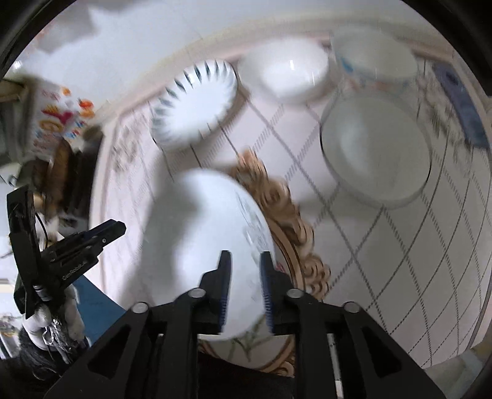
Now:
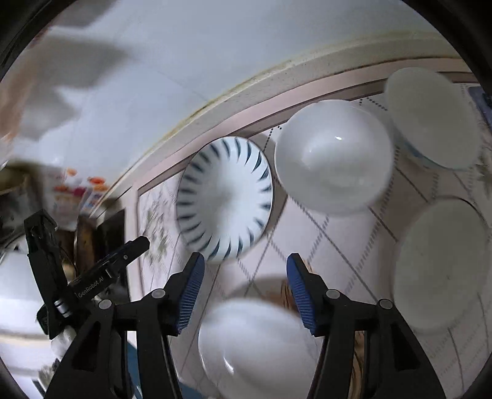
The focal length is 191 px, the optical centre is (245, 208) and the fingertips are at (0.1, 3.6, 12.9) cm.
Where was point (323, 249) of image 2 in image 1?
[269, 142]
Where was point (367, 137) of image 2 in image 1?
[313, 62]
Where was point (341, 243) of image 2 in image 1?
[285, 137]
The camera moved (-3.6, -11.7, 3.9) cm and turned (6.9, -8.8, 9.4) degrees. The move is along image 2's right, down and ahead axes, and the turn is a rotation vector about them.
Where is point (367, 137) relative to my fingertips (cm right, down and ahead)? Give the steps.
Same point in image 1: (313, 62)
Lens distortion: too large to triangulate
Estimated depth ~ 16.8 cm
Right of the camera ~ 13.5 cm
Down from the camera ~ -7.8 cm
Offset = (right, down, depth) - fingertips = (13.5, -7.8, 16.8) - (0.1, 3.6, 12.9) = (13.4, -11.4, 3.9) cm
Is that point where the fingertips would close? no
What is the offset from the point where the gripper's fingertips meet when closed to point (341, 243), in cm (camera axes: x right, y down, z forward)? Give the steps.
Same point in image 1: (285, 137)
Lens distortion: too large to triangulate
Estimated depth ~ 19.4 cm
Right of the camera ~ 10.9 cm
Down from the camera ~ 4.0 cm
Offset = (right, down, depth) - fingertips = (10.9, 4.0, 19.4) - (0.1, 3.6, 12.9) = (10.8, 0.4, 6.5) cm
Is that point where the fingertips would close? no
